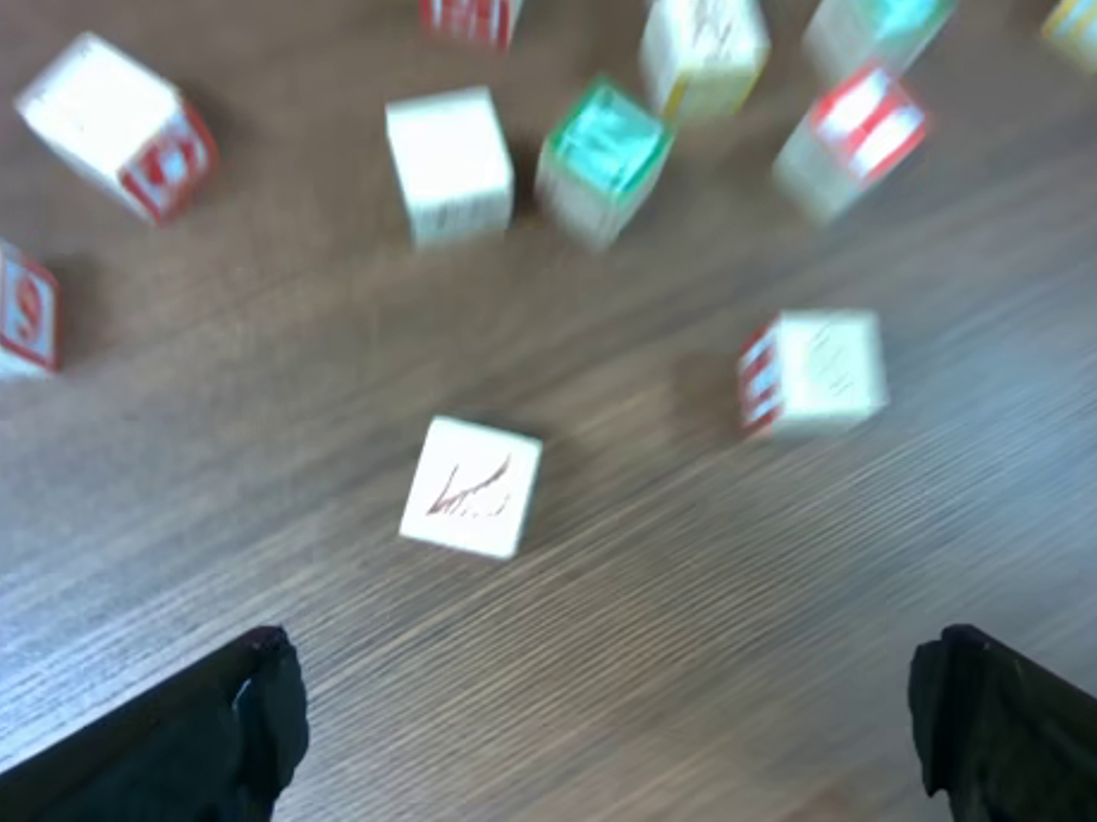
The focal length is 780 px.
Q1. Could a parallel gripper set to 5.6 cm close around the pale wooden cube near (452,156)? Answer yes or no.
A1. yes

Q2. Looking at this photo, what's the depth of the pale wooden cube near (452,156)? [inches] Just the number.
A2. 8.8

